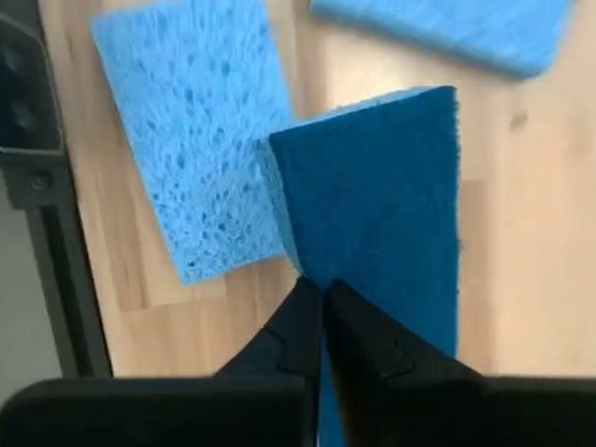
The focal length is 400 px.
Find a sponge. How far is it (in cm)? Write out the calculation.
Position in the image: (188, 51)
Opposite edges: (133, 153), (289, 106)
Size in pixels = sqrt((289 - 133)**2 + (153 - 106)**2) = 163 px
True size ~ 8.6 cm
Depth = focal length * true size / size in pixels = 400 * 8.6 / 163 = 21.1 cm
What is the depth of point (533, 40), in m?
0.211
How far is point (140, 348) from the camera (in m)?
0.223
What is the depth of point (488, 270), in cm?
23.0
